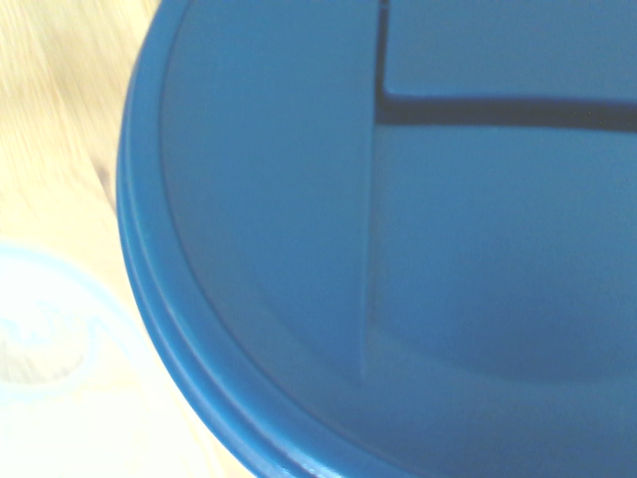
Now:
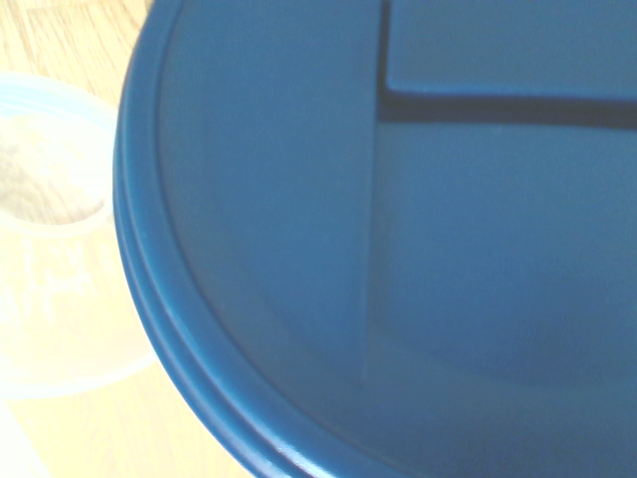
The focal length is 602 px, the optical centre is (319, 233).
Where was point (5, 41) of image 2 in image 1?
out of view
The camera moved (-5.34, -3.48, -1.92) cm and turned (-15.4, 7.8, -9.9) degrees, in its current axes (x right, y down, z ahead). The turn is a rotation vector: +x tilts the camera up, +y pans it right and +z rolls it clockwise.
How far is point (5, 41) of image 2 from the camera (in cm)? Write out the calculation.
Same point in image 1: out of view, so can't triangulate
Depth ≈ 30.1 cm
